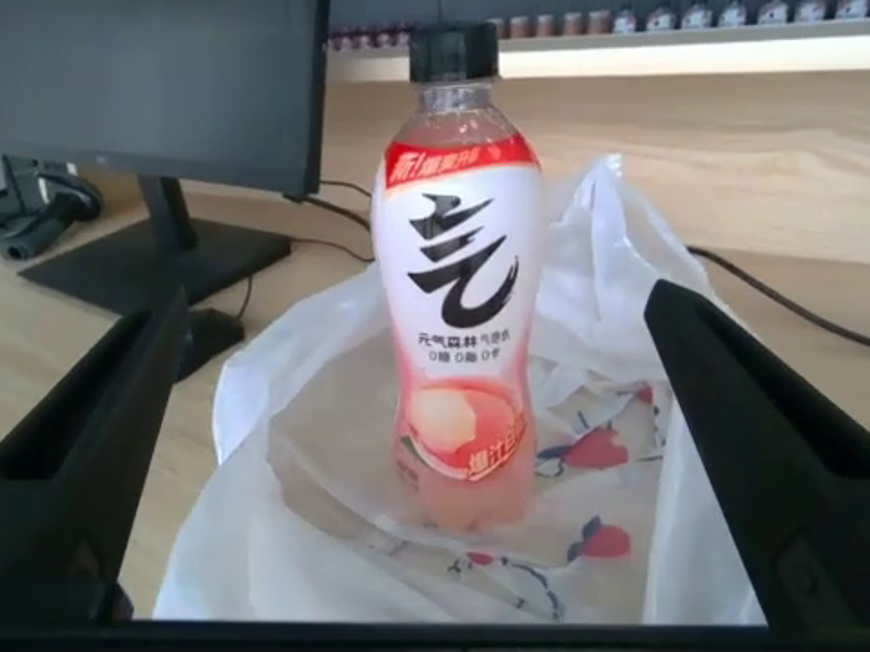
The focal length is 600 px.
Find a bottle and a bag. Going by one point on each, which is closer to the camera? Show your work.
Bottle: pixel (459, 225), depth ≈ 20.0 cm
Bag: pixel (301, 549), depth ≈ 24.9 cm
Comparison: 20.0 < 24.9
Answer: bottle
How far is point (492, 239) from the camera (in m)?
0.20
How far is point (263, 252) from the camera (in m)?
0.60
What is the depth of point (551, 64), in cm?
43.3
